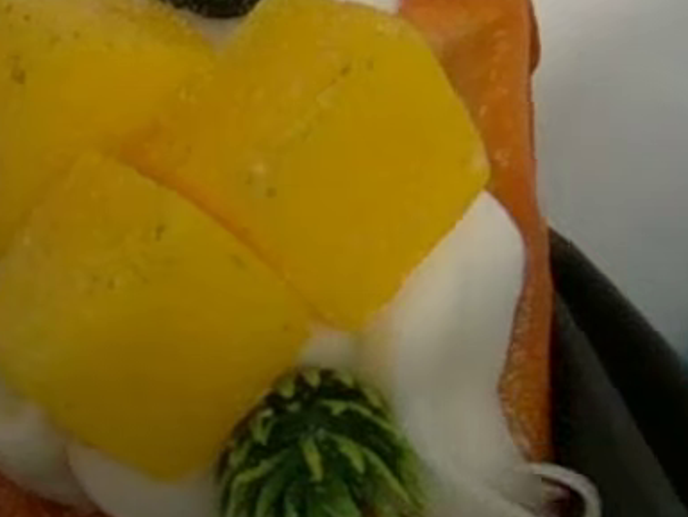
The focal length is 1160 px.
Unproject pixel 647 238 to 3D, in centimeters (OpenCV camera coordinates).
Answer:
(4.0, -0.2, 17.4)

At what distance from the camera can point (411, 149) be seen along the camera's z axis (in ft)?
0.271

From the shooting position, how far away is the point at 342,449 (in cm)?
8.0

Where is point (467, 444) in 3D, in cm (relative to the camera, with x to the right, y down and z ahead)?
(0.9, 1.4, 9.1)

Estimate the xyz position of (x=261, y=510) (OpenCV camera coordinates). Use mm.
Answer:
(-6, 18, 81)

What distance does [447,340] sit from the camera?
0.088m

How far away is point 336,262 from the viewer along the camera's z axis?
0.081 m

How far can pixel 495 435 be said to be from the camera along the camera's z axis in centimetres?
9.4

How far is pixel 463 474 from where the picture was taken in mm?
89

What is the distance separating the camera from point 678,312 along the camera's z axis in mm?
175

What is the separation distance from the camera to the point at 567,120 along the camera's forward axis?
0.560 feet

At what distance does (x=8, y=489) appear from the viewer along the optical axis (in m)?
0.089
